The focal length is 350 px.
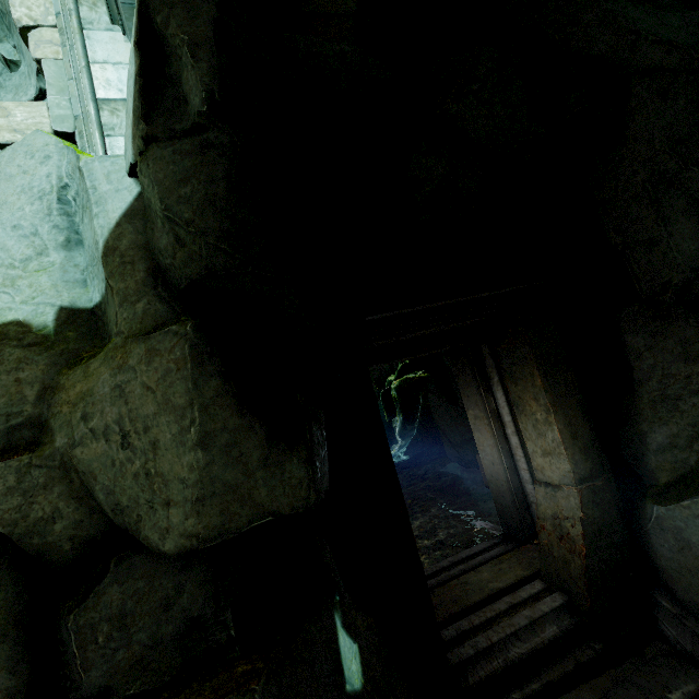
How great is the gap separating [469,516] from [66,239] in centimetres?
756

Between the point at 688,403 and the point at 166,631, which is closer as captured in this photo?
the point at 166,631

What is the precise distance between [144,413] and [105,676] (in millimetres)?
1568

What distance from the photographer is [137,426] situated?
2418 millimetres

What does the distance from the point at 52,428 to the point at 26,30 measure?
4.14 m

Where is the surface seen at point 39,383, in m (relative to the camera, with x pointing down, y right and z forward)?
(0.26, -2.37, 2.67)

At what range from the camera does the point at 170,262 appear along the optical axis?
2564 millimetres

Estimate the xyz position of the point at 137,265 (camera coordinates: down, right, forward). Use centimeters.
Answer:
(-64, -164, 269)

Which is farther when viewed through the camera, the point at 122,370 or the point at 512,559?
the point at 512,559

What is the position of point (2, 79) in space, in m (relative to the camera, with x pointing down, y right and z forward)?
(-3.39, -4.34, 4.38)

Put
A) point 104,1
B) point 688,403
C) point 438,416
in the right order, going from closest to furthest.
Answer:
point 104,1 → point 688,403 → point 438,416

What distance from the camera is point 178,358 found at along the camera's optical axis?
7.94ft

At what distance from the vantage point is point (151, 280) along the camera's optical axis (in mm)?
2666

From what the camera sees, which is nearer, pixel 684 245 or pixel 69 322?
pixel 69 322

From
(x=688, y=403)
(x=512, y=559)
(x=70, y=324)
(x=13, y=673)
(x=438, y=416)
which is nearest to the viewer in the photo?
(x=13, y=673)

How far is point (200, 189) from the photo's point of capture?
7.89 ft

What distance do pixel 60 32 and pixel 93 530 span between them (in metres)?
4.75

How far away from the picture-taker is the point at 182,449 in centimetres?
233

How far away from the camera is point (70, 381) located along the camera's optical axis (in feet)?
8.66

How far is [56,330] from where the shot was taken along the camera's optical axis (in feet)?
9.43

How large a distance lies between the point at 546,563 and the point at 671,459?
1.95 meters

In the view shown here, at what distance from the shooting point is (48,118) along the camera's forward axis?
3453mm

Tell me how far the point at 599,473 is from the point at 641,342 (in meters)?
1.78
